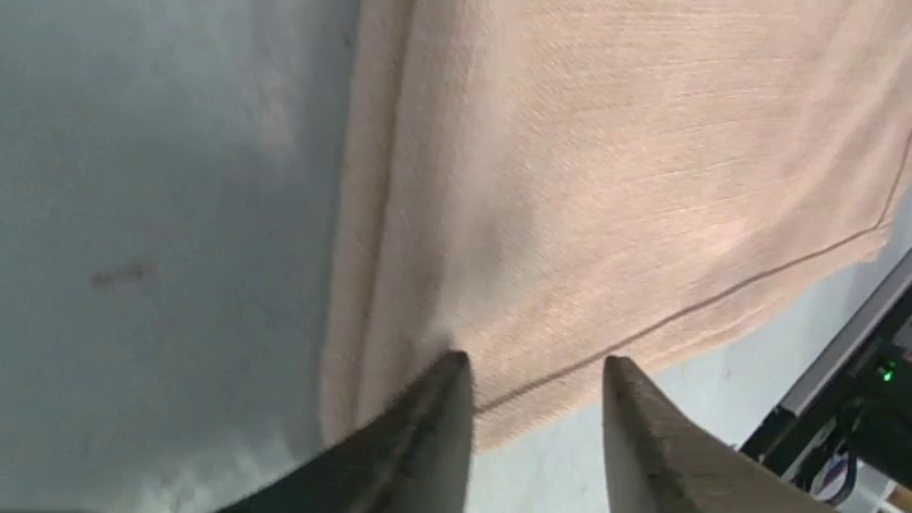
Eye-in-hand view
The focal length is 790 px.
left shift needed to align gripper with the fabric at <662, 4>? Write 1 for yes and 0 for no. 0
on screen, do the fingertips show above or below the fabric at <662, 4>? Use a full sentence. The fingertips appear below the fabric at <662, 4> in the 2D image.
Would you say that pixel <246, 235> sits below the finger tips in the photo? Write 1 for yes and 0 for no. 0.
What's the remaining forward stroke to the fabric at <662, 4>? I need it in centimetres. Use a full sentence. Projected onto the approach axis, the distance from the fingertips to the fabric at <662, 4> comes to 5.0 centimetres.
